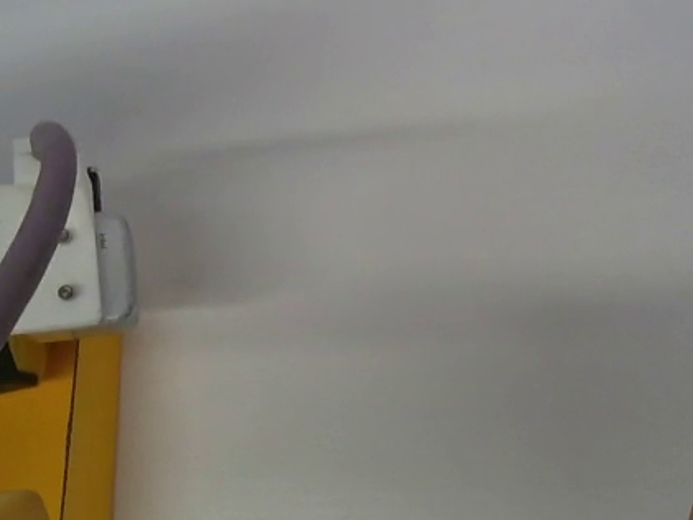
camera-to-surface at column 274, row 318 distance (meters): 0.287
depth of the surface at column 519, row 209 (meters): 0.280
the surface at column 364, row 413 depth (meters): 0.254
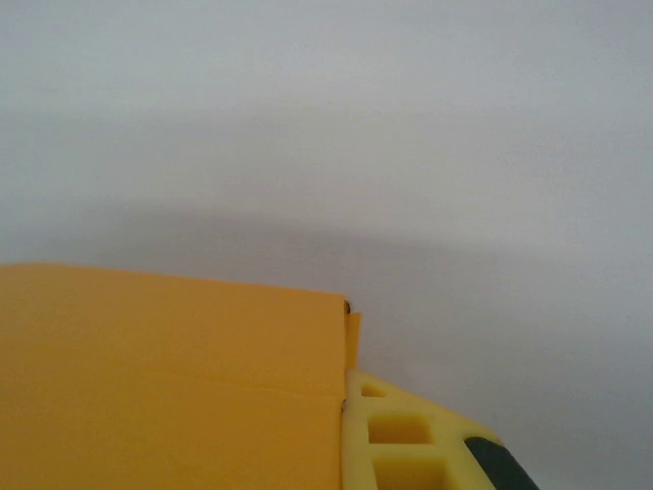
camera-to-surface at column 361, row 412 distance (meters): 0.074
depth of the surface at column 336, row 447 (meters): 0.064
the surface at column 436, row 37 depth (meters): 0.280
